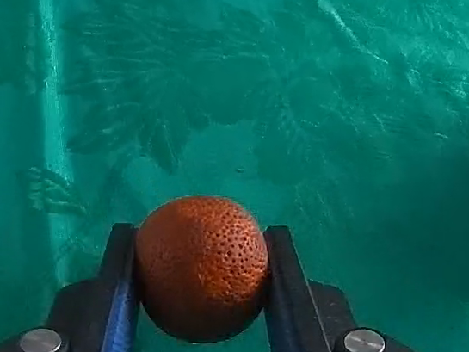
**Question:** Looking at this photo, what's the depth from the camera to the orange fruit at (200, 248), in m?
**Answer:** 0.098 metres, roughly.

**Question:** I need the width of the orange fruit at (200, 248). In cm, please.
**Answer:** I'd put it at 2.6 centimetres.

